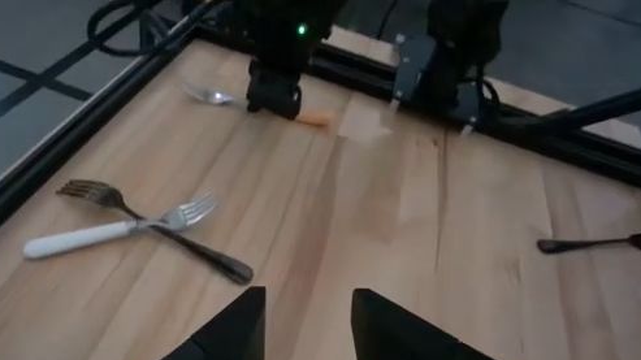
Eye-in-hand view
If the camera had to face the black fork at x=159, y=231 squarely, which way would it rotate, left or right?
Answer:
Left.
From the camera's own point of view, is the cream-handled fork at x=113, y=228 toward its left or right?
Answer:
Left.
If the camera pans right, does the black fork at x=159, y=231 leave the frame earlier or later than whatever is at the centre right now?
Answer:
Earlier.
